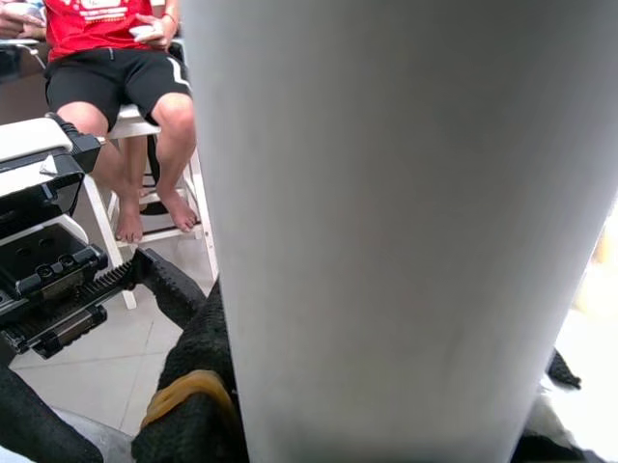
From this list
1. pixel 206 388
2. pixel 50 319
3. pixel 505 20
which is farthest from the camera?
pixel 50 319

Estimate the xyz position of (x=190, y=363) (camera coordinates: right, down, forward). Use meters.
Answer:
(-0.019, 0.022, 0.065)

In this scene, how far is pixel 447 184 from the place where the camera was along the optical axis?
4.0 centimetres

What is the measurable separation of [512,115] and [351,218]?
1.9cm

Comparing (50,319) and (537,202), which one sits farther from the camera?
(50,319)

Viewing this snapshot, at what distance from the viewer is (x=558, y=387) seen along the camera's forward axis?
0.067 metres

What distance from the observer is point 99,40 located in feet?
3.307

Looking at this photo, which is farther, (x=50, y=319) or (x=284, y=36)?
(x=50, y=319)

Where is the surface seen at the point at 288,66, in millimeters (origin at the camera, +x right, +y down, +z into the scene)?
(-2, -16, 39)

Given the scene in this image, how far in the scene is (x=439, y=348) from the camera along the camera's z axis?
50mm

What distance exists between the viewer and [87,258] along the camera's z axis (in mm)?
180

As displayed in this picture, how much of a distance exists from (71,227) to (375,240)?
0.552ft

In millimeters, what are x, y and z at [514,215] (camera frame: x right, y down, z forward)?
(22, -1, 42)

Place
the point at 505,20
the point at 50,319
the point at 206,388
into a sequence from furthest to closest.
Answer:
the point at 50,319
the point at 206,388
the point at 505,20

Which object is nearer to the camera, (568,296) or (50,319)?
(568,296)

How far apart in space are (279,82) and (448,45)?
0.017 metres

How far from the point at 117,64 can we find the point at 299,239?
45.97 inches

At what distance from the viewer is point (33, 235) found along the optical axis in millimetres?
161

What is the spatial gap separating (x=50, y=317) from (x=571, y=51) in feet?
0.663

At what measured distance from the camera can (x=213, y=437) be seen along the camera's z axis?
0.061 meters

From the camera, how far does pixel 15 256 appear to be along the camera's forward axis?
167mm

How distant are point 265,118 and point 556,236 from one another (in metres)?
0.036

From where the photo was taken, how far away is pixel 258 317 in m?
0.055
